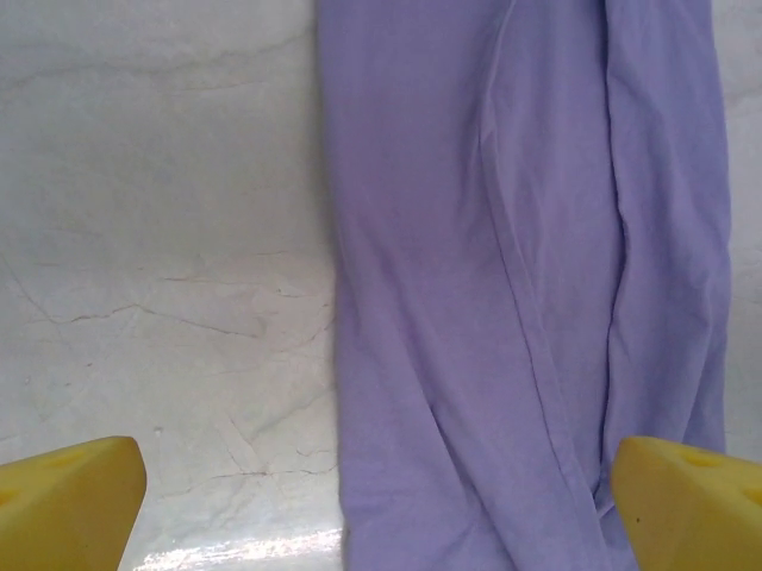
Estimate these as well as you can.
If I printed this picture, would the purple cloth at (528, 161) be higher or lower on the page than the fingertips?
The purple cloth at (528, 161) is higher in the picture.
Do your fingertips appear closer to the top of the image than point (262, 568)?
Yep.
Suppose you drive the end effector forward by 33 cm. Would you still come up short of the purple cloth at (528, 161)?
nope
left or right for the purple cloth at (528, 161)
With the gripper as reference, the purple cloth at (528, 161) sits to the right.
